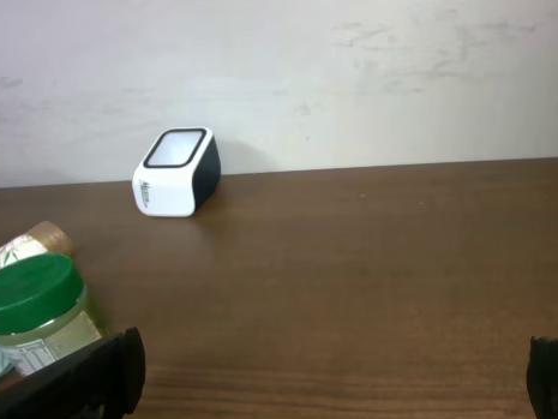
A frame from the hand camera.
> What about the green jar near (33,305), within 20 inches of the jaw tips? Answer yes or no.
yes
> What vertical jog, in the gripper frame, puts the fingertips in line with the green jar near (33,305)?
down by 3.8 inches
